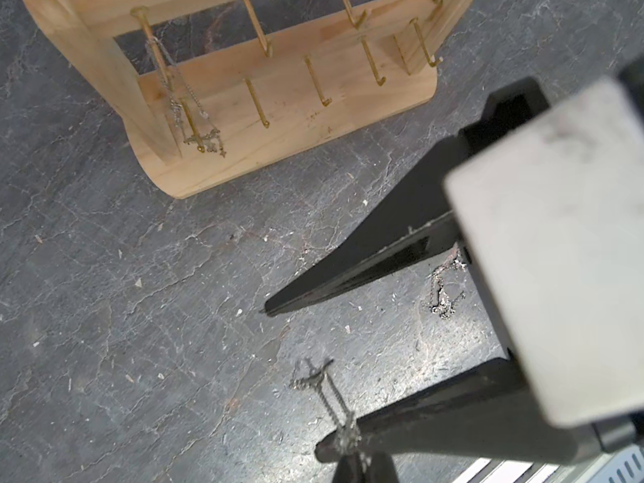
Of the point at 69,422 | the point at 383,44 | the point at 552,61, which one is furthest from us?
the point at 552,61

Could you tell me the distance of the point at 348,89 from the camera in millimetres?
352

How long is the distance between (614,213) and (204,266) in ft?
1.031

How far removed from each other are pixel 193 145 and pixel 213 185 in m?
0.031

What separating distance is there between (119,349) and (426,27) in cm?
31.5

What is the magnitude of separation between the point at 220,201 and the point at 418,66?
0.644ft

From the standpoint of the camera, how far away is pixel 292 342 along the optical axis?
344mm

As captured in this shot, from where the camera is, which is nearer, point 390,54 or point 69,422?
point 69,422

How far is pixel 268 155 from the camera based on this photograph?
0.342 m

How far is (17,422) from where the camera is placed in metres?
0.316

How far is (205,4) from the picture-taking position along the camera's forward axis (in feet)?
0.593

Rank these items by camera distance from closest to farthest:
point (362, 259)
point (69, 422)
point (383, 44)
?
point (362, 259), point (69, 422), point (383, 44)

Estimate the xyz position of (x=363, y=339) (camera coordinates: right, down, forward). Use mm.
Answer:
(37, 78, 353)

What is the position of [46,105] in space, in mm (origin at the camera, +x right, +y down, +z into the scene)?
(-197, -92, 328)

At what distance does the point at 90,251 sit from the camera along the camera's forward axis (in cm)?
32.7

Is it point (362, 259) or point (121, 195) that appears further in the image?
point (121, 195)

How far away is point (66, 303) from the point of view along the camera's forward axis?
0.324 m

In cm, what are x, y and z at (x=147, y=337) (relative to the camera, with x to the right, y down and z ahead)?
(-12.9, 6.8, 33.0)

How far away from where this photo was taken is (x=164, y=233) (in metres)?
0.335

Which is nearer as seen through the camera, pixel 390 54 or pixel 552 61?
pixel 390 54

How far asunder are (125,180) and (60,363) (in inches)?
5.21

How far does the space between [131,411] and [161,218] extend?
0.445 feet

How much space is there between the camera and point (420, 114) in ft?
1.216
